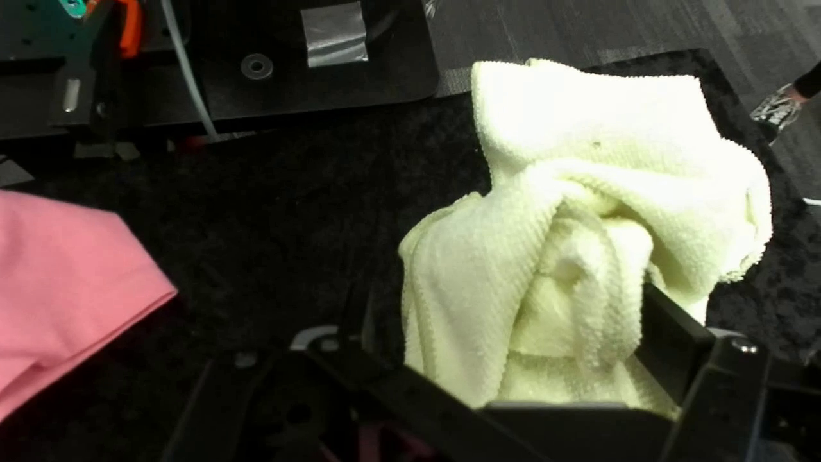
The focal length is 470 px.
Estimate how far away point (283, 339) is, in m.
0.199
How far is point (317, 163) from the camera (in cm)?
22.9
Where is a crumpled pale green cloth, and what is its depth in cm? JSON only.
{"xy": [468, 289], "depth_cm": 15.6}
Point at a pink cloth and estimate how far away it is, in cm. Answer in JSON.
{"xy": [71, 276], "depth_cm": 18.2}
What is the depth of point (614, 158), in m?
0.164
